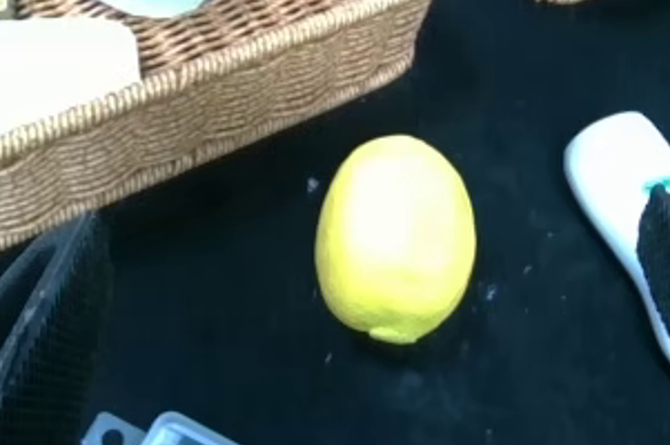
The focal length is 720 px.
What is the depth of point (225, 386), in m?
0.278
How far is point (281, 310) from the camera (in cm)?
29.4
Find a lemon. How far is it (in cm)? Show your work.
Pixel: (397, 239)
Edges: (372, 336), (421, 142)
Apparent size = sqrt((421 - 372)**2 + (336 - 142)**2) = 200 px
Real size ~ 7.6 cm
Depth = focal length * real size / apparent size = 720 * 7.6 / 200 = 27.4 cm
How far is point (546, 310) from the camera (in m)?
0.314
